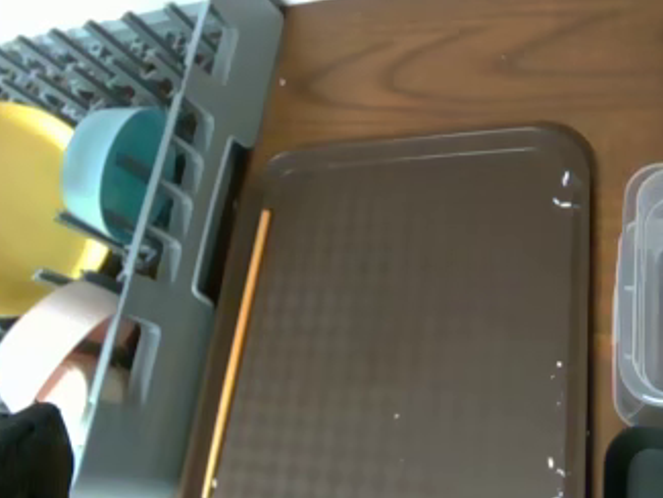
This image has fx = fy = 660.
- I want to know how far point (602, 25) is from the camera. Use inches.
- Approximately 20.0 inches.
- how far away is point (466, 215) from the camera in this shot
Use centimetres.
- Approximately 50.3 centimetres.
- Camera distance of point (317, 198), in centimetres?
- Approximately 57.3 centimetres.
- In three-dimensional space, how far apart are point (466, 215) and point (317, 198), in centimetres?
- Approximately 13.6 centimetres.
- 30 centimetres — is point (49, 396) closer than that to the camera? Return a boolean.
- False
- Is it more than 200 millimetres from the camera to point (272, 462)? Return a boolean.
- True
